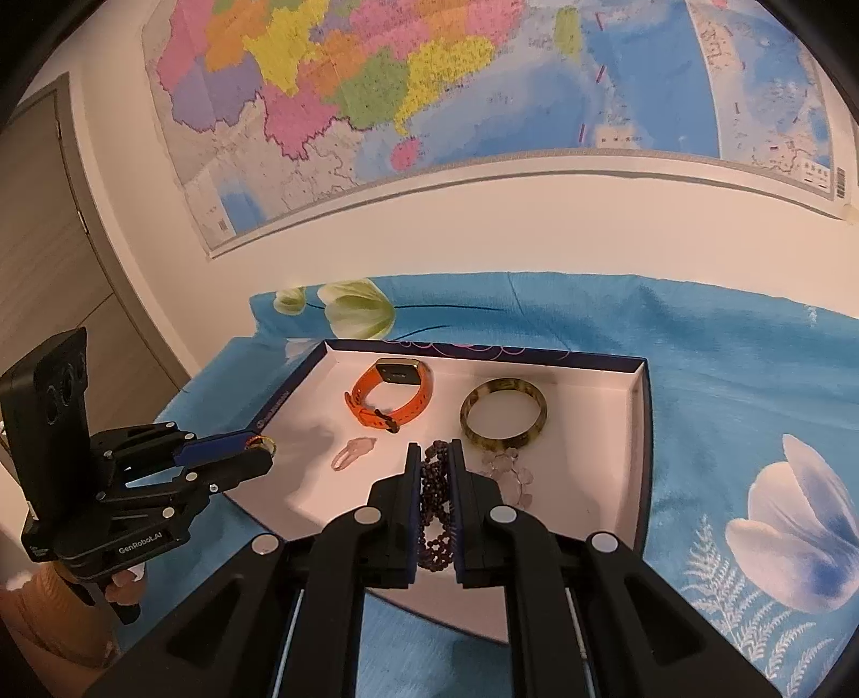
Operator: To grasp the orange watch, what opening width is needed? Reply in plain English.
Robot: The true width of the orange watch is 69mm.
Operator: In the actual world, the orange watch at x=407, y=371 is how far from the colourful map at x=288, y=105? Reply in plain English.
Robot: The distance of the orange watch at x=407, y=371 from the colourful map at x=288, y=105 is about 332mm.
